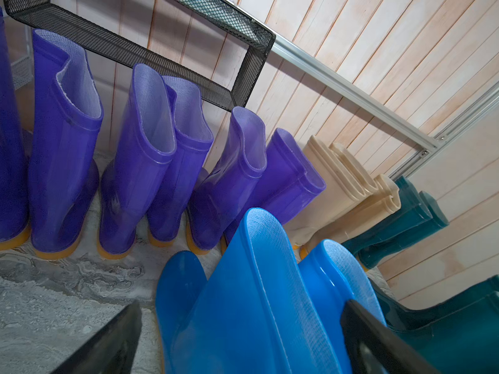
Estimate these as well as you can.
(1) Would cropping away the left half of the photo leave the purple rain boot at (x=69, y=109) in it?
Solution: no
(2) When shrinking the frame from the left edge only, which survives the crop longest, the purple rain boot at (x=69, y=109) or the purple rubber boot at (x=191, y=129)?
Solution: the purple rubber boot
